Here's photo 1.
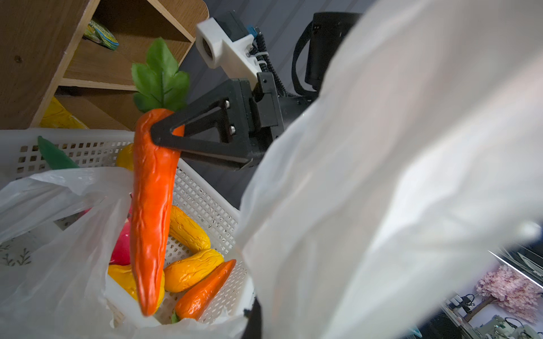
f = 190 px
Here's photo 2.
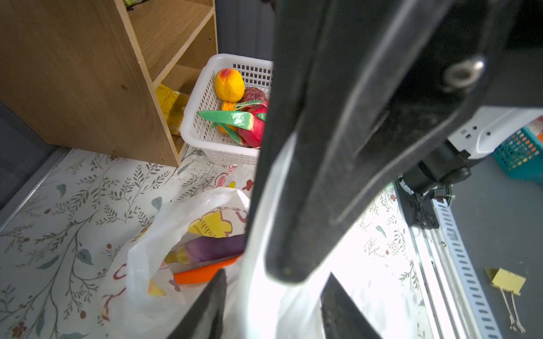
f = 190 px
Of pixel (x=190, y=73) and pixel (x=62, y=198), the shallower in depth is pixel (x=62, y=198).
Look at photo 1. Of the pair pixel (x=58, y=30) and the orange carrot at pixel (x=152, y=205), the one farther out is pixel (x=58, y=30).
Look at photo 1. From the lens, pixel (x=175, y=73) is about 0.18 m away.
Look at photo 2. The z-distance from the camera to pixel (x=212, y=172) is 0.40 m.
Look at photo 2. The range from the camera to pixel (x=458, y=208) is 0.45 m.
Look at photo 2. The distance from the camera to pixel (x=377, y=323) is 0.30 m.
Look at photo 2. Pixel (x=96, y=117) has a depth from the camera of 0.31 m.
